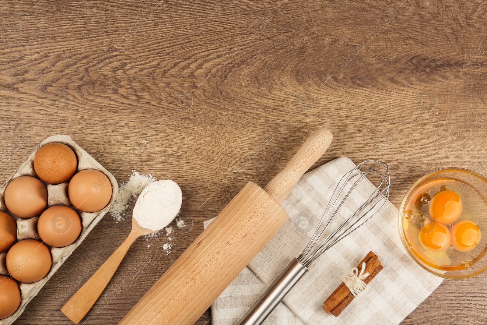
So how far away from us is the whisk wire loop in this picture?
38.2 centimetres
Let me know the depth of the brown egg seen at (29, 260).
32.8 centimetres
How far away from the viewer does pixel (83, 269) sit?
38.2 centimetres
I'd like the distance from the camera to the bundle of cinnamon sticks.
36.6 centimetres
The whisk wire loop seen at (352, 216) is how far from the white flour in spoon seen at (158, 204)?
20.3 centimetres
